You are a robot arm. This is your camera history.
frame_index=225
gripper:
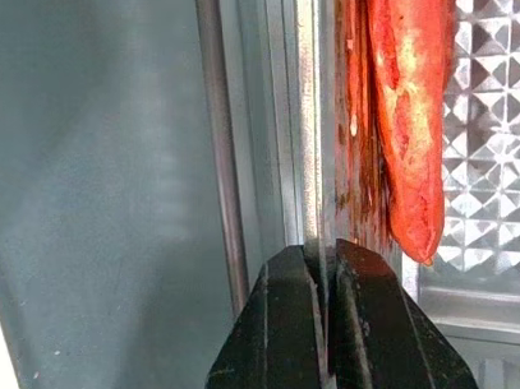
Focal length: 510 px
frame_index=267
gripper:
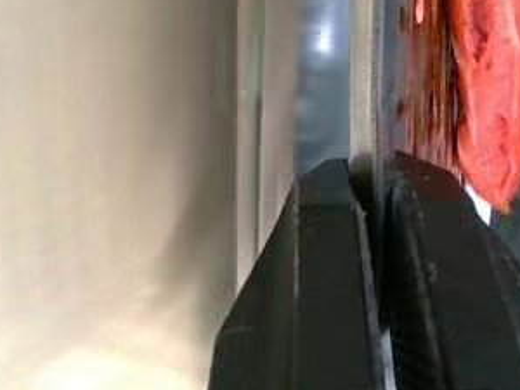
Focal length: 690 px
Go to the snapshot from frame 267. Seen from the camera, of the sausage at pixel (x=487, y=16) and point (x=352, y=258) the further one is the sausage at pixel (x=487, y=16).
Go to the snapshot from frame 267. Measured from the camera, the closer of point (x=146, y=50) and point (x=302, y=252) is point (x=302, y=252).
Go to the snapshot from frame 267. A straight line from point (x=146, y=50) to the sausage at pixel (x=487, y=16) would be 10.4 cm long.
